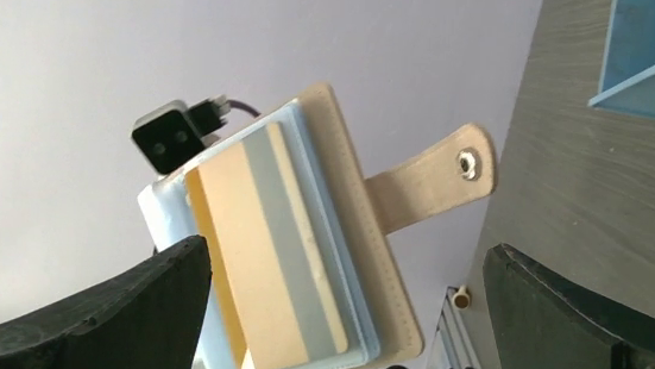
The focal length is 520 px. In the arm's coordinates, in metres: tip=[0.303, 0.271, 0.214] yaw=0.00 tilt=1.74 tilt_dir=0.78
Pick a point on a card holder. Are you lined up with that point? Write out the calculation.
Card holder: pixel (391, 296)
Where the gripper would land if it went straight down: right of the image
Offset right in the image ≈ -0.017 m
Offset up in the image ≈ 0.027 m
Image right, in the arm's axes = (cos(yaw), sin(yaw)) = (cos(0.00), sin(0.00)) = (1.000, 0.000)
Image up, in the arm's axes = (-sin(yaw), cos(yaw)) = (0.000, 1.000)
Move = offset right × image right + offset up × image up = -0.017 × (1.000, 0.000) + 0.027 × (0.000, 1.000) = (-0.017, 0.027) m
Goal = tip + move = (0.303, 0.271) + (-0.017, 0.027) = (0.286, 0.298) m
Distance to move = √((-0.017)² + 0.027²) = 0.032 m
Lined up (within 0.02 m)? 0.032 ≥ 0.02, so no
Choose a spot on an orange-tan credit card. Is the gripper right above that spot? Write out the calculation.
Orange-tan credit card: pixel (268, 250)
Where the gripper would land if it went straight down: right of the image
Offset right in the image ≈ -0.016 m
Offset up in the image ≈ 0.048 m
Image right, in the arm's axes = (cos(yaw), sin(yaw)) = (cos(0.00), sin(0.00)) = (1.000, 0.000)
Image up, in the arm's axes = (-sin(yaw), cos(yaw)) = (0.000, 1.000)
Move = offset right × image right + offset up × image up = -0.016 × (1.000, 0.000) + 0.048 × (0.000, 1.000) = (-0.016, 0.048) m
Goal = tip + move = (0.303, 0.271) + (-0.016, 0.048) = (0.287, 0.319) m
Distance to move = √((-0.016)² + 0.048²) = 0.051 m
Lined up (within 0.02 m)? 0.051 ≥ 0.02, so no
